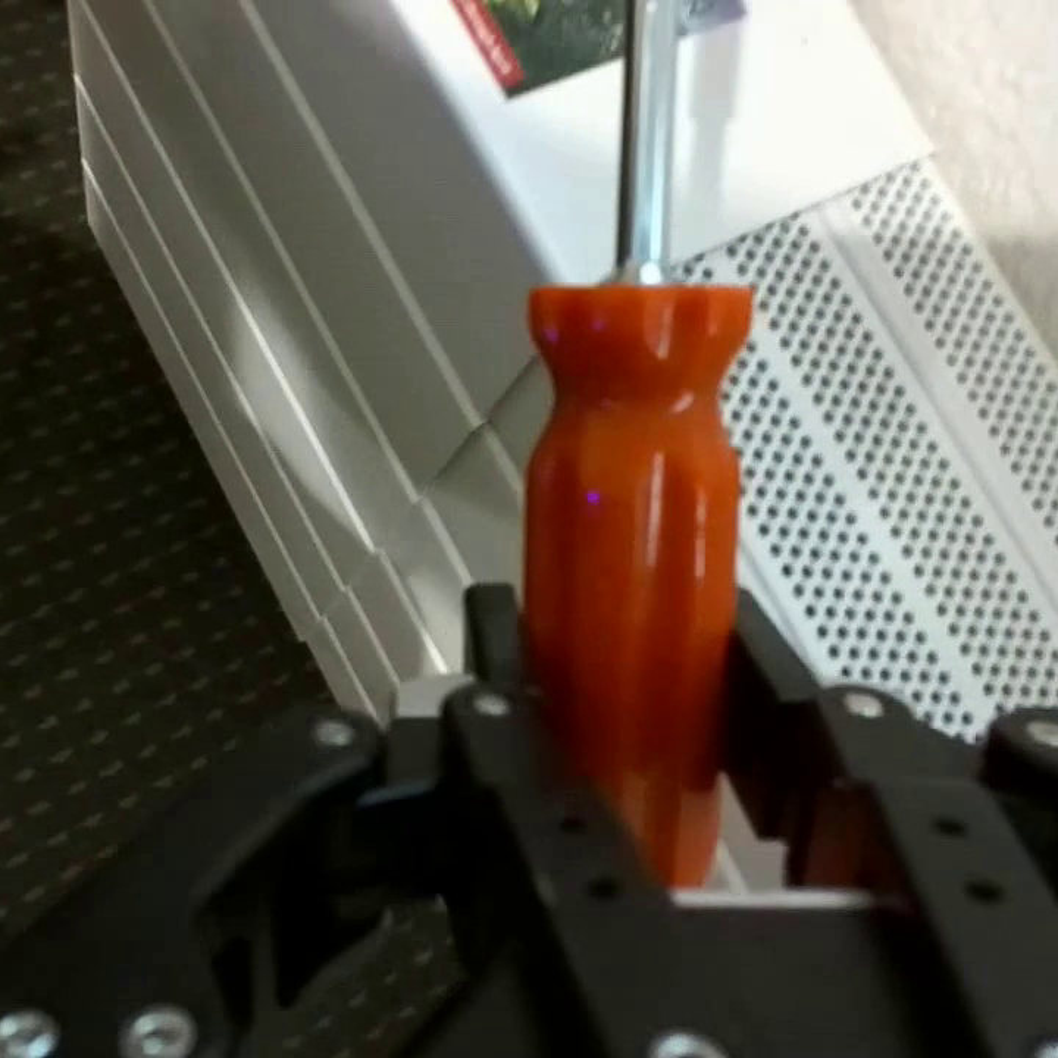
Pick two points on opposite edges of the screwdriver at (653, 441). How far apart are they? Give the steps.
Physical size ≈ 2.5 cm
Edges: (542, 435), (731, 446)
Size in the image = √((731 - 542)² + (446 - 435)²) = 189 px
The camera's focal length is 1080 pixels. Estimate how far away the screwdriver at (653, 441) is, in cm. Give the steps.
Distance from the camera = focal length · physical size / size in the image = 1080 · 2.5 / 189 = 14.3 cm
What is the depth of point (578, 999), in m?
0.074
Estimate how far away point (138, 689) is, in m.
0.812
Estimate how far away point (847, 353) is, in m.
0.261
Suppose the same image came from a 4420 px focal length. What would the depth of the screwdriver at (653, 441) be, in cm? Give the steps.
Distance from the camera = focal length · physical size / size in the image = 4420 · 2.5 / 189 = 58.5 cm
